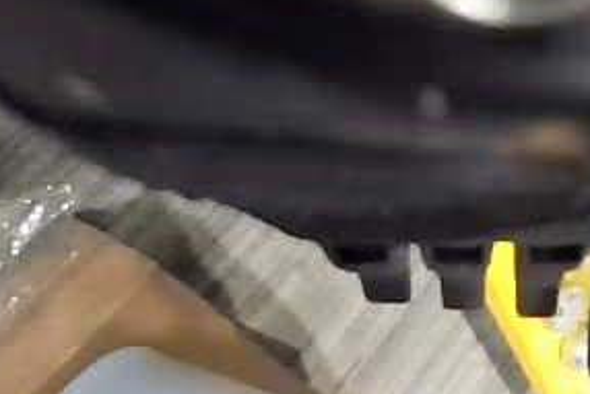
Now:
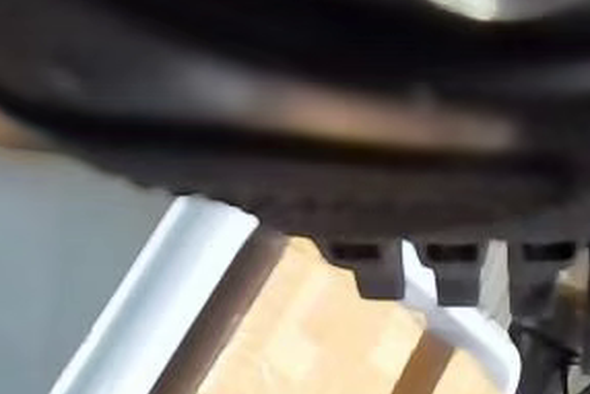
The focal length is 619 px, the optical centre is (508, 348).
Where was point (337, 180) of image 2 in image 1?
on the gripper
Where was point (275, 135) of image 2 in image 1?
on the gripper
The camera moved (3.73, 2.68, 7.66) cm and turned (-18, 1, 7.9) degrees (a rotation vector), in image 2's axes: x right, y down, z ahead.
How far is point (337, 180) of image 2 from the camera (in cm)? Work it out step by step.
Same point in image 1: it moves with the camera, so can't triangulate
Depth by eye: about 5.8 cm
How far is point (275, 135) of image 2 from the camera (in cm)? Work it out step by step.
Same point in image 1: it moves with the camera, so can't triangulate
Depth by eye: about 5.3 cm
